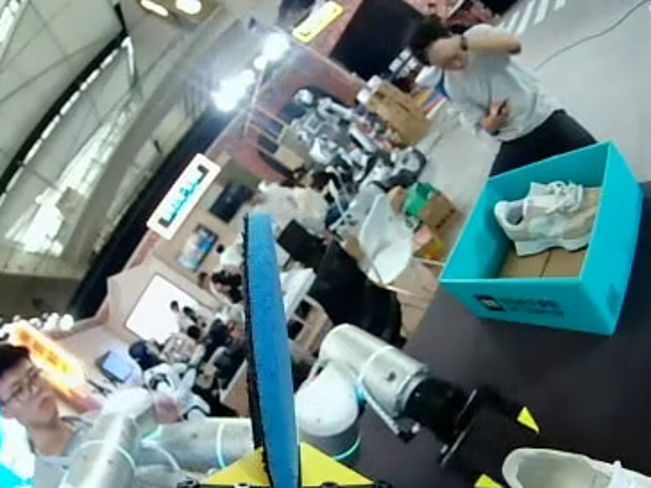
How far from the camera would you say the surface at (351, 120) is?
4396 mm.
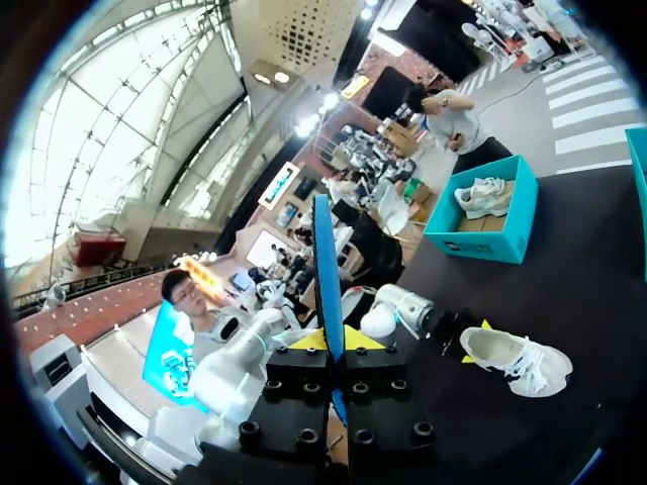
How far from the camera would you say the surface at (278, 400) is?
61 mm.
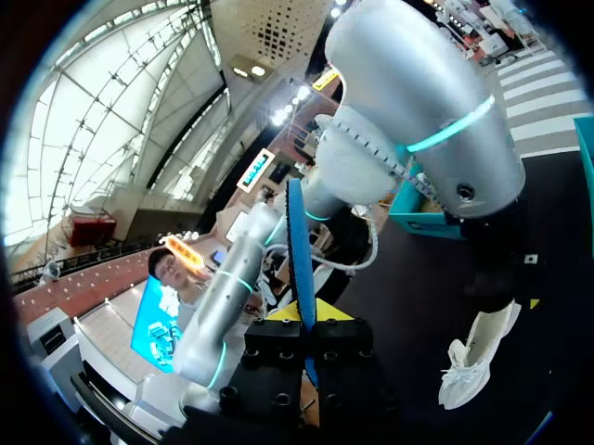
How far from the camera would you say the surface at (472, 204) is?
110 mm.
